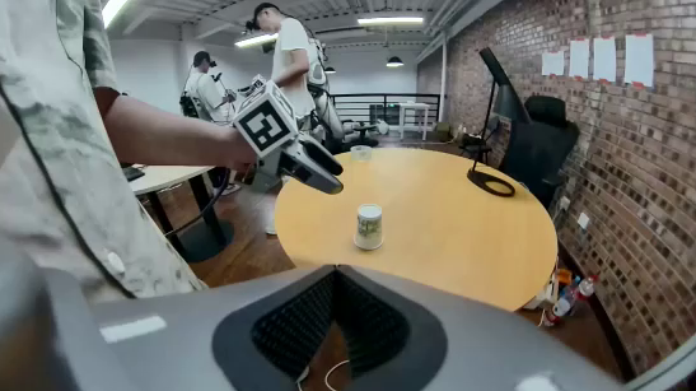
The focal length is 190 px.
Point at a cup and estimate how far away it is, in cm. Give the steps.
Position in the image: (369, 226)
Edge pixels: (368, 204), (368, 250)
Size in pixels = 250 - 204 = 46 px
Actual size ~ 10.6 cm
Distance from the camera = focal length * actual size / size in pixels = 190 * 10.6 / 46 = 43.8 cm
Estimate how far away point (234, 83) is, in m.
4.327
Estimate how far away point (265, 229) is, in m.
1.536
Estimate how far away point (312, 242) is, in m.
0.441
